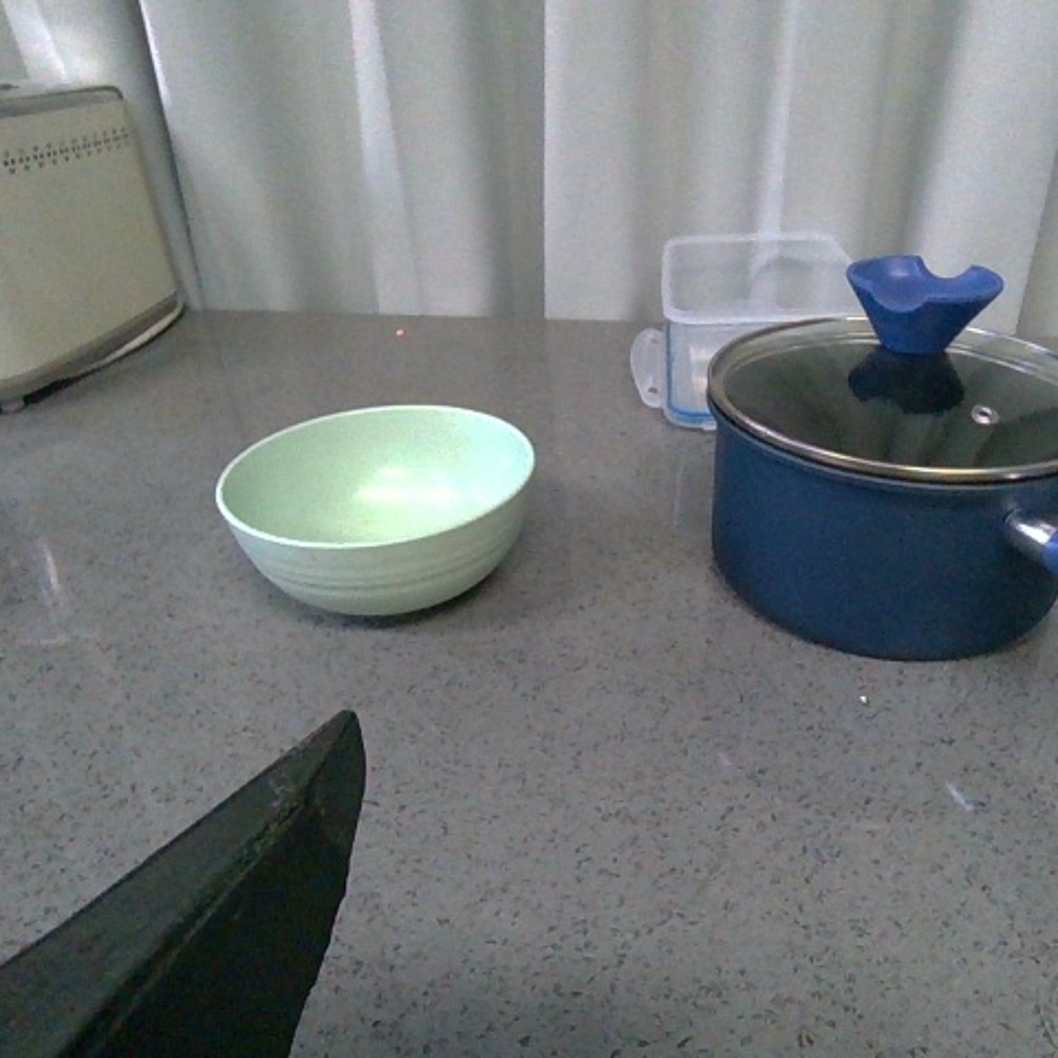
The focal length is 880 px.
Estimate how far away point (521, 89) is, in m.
0.69
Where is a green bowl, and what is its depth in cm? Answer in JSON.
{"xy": [373, 512], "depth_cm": 43.3}
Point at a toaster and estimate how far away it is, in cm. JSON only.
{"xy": [49, 258], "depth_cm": 60.2}
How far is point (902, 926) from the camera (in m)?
0.25
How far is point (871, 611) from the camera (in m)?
0.35
